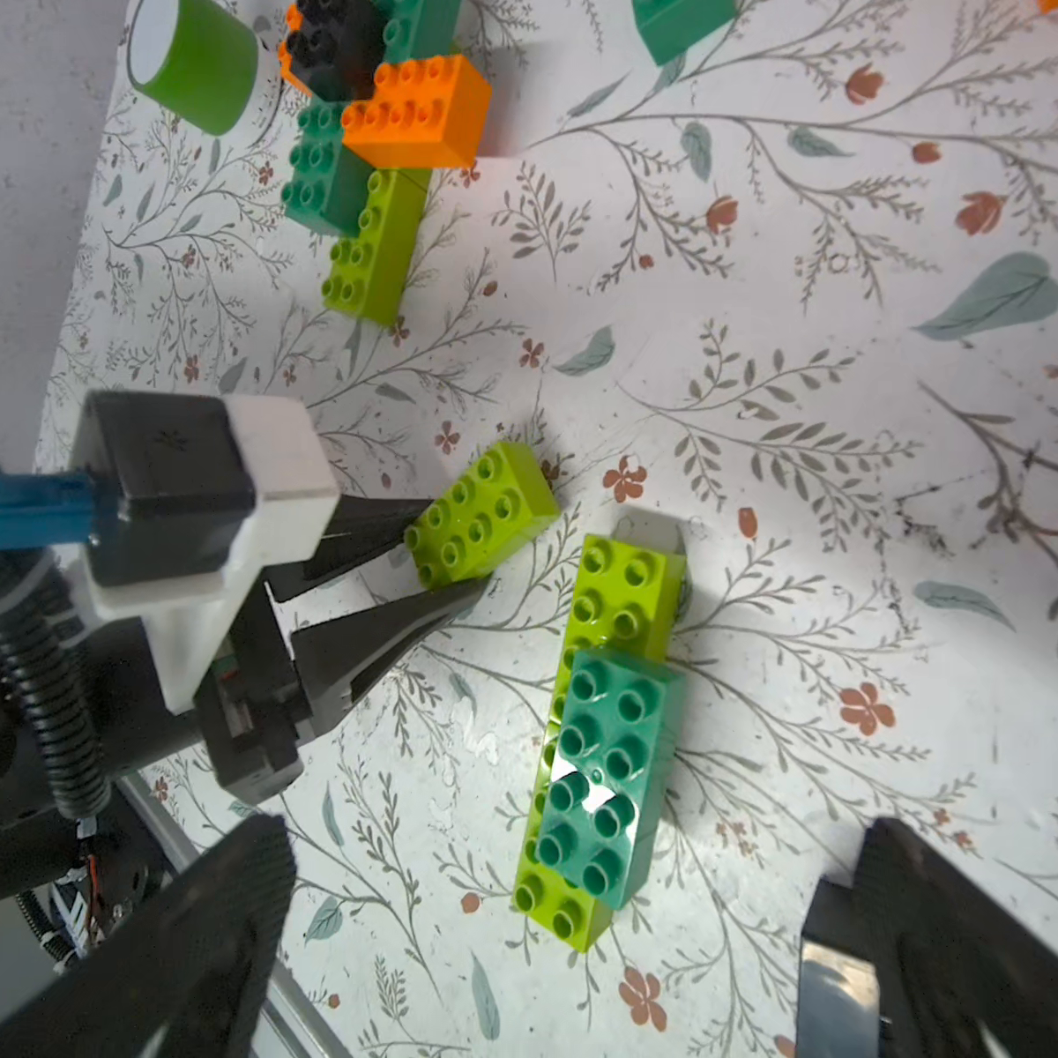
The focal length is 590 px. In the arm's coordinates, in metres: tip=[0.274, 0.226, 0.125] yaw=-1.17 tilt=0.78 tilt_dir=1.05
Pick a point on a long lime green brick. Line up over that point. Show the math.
Long lime green brick: pixel (496, 509)
Spot straight below the gripper: (761, 730)
Gap right in the picture ~ -0.086 m
Gap up in the picture ~ 0.070 m
Picture right, in the arm's axes = (cos(yaw), sin(yaw)) = (cos(-1.17), sin(-1.17)) = (0.390, -0.921)
Picture up, in the arm's axes = (-sin(yaw), cos(yaw)) = (0.921, 0.390)
Move = gap right * picture right + gap up * picture up = -0.086 * (0.390, -0.921) + 0.070 * (0.921, 0.390) = (0.031, 0.107) m
Target = tip + move = (0.274, 0.226) + (0.031, 0.107) = (0.305, 0.333) m
Length of the move = sqrt(0.031**2 + 0.107**2) = 0.111 m
Already lined up (within 0.02 m)? 0.111 >= 0.02, so no
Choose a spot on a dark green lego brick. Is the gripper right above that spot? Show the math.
Dark green lego brick: pixel (620, 733)
Spot straight below the gripper: (761, 730)
Gap right in the picture ~ -0.032 m
Gap up in the picture ~ 0.002 m
Picture right, in the arm's axes = (cos(yaw), sin(yaw)) = (cos(-1.17), sin(-1.17)) = (0.390, -0.921)
Picture up, in the arm's axes = (-sin(yaw), cos(yaw)) = (0.921, 0.390)
Move = gap right * picture right + gap up * picture up = -0.032 * (0.390, -0.921) + 0.002 * (0.921, 0.390) = (-0.011, 0.030) m
Target = tip + move = (0.274, 0.226) + (-0.011, 0.030) = (0.263, 0.256) m
Length of the move = sqrt((-0.011)**2 + 0.030**2) = 0.032 m
Lined up (within 0.02 m)? 0.032 >= 0.02, so no
